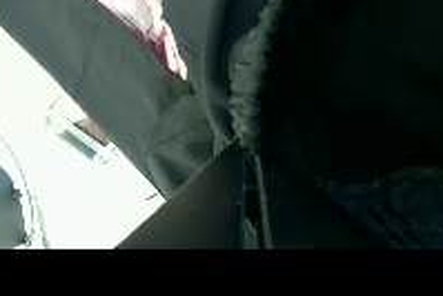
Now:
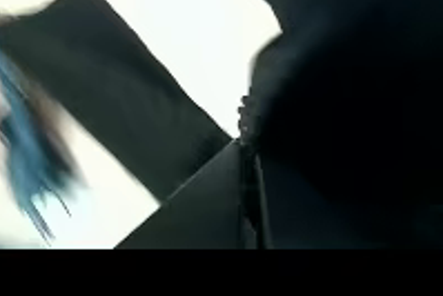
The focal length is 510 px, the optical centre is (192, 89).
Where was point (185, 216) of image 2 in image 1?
on the gripper
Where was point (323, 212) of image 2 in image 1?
on the gripper
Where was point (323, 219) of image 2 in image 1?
on the gripper
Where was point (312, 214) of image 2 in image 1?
on the gripper
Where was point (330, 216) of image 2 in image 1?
on the gripper
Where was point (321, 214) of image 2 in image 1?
on the gripper
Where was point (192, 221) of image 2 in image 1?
on the gripper
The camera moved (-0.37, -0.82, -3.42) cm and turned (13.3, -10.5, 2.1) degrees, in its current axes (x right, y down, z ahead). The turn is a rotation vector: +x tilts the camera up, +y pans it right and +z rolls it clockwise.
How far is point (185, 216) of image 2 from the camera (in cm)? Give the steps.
In image 1: it moves with the camera, so can't triangulate
Depth by eye ≈ 11.2 cm
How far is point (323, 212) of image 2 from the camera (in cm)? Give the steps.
In image 1: it moves with the camera, so can't triangulate
Depth by eye ≈ 11.4 cm
